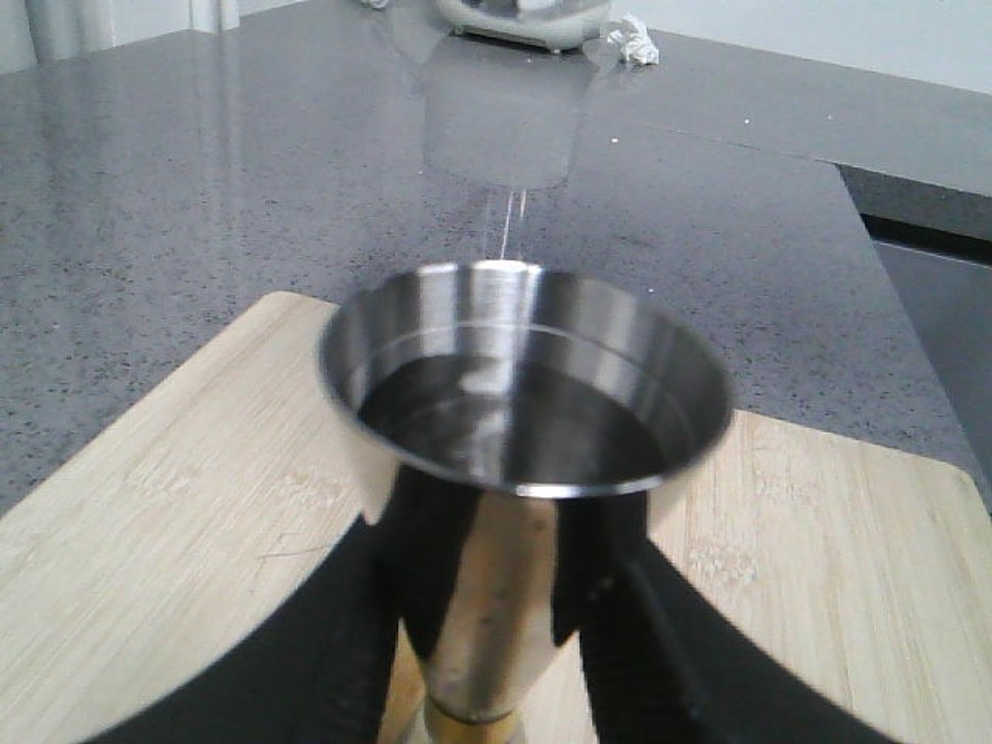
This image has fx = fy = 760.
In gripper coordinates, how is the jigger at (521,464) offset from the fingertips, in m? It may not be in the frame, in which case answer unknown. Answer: right 0.004, up 0.013 and forward 0.005
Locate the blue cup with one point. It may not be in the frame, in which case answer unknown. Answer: unknown
